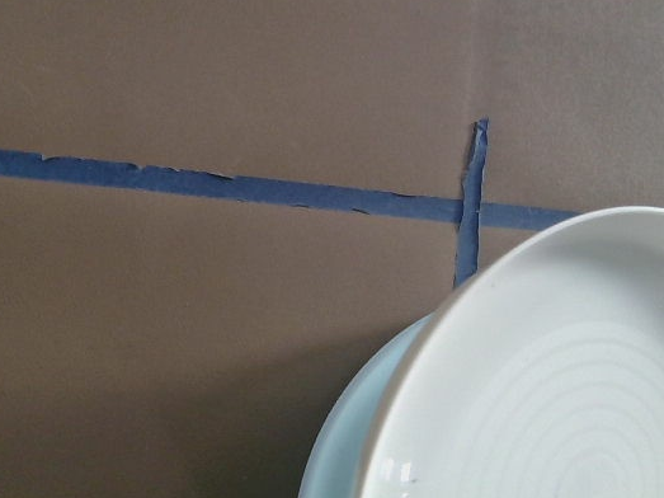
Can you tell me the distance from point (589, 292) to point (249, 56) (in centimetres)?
14.6

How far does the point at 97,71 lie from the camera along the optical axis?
215mm

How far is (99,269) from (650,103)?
236 millimetres

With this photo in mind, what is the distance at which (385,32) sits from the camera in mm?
239

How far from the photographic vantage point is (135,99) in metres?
0.218

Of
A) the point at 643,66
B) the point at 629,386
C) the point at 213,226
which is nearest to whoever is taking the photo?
the point at 629,386

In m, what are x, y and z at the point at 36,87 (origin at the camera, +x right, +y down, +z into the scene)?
(-0.106, -0.058, 0.211)

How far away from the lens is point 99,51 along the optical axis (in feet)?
0.709

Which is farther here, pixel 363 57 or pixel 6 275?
pixel 363 57

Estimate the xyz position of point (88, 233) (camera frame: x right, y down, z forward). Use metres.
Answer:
(-0.088, -0.006, 0.212)

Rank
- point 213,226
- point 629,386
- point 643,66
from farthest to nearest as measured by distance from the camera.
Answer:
point 643,66 → point 213,226 → point 629,386

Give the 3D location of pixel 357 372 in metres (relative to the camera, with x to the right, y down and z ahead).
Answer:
(0.010, 0.047, 0.227)

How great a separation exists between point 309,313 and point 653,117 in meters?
0.171

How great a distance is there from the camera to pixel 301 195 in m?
0.229

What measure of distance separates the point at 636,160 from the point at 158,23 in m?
0.203

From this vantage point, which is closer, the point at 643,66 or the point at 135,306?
the point at 135,306

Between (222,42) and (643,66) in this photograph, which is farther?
(643,66)

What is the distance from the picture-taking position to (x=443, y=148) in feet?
0.793

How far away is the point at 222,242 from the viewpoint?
0.222m

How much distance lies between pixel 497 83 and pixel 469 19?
2.8 cm

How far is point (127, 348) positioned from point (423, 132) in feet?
0.459

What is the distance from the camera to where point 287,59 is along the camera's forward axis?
0.230 metres

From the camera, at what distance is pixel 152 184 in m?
0.218
